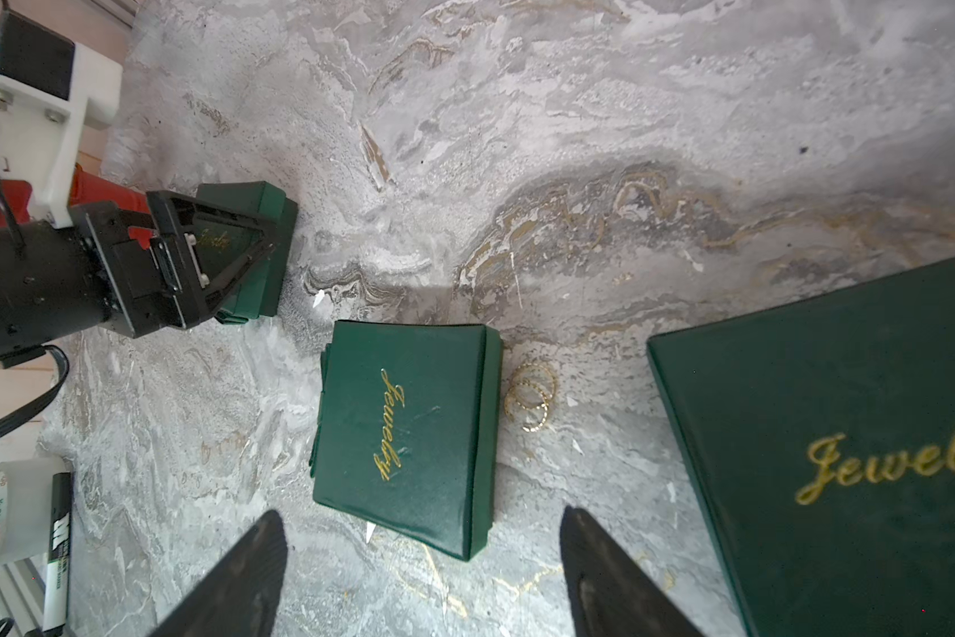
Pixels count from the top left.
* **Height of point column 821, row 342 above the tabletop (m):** 0.035
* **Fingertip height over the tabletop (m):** 0.090
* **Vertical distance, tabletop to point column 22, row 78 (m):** 0.143
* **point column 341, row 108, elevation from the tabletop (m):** 0.000
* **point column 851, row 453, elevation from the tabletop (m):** 0.035
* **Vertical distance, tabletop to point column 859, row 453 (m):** 0.035
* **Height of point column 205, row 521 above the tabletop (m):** 0.000
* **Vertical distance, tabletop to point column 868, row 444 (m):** 0.035
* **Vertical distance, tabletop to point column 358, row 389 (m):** 0.035
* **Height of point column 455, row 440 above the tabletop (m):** 0.035
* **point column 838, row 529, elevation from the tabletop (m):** 0.035
